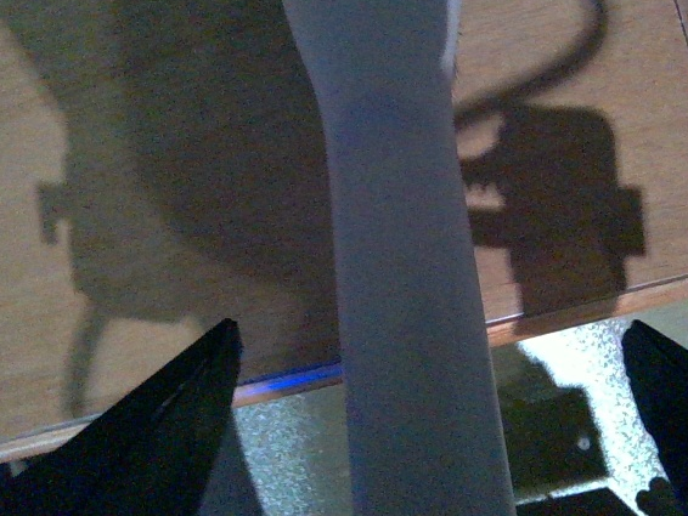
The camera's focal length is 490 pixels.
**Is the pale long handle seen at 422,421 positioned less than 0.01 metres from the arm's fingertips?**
No.

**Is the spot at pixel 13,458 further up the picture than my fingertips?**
No.

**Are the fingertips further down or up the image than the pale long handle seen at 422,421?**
Up.

